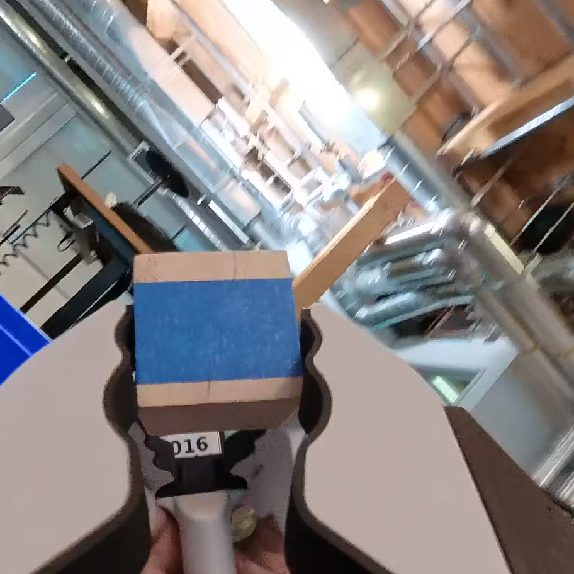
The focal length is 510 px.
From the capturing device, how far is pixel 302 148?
4.504m

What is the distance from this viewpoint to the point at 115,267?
5.967 feet

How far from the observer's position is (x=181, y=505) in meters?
0.236

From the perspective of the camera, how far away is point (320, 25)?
2840 mm

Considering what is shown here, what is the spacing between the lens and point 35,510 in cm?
6.5

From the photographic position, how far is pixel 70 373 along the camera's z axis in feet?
0.307

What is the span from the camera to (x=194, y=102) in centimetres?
501.0

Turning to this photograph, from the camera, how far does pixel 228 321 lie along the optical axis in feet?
0.378

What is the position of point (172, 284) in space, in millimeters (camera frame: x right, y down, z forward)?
(-27, 0, 116)

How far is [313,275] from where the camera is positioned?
328.8cm
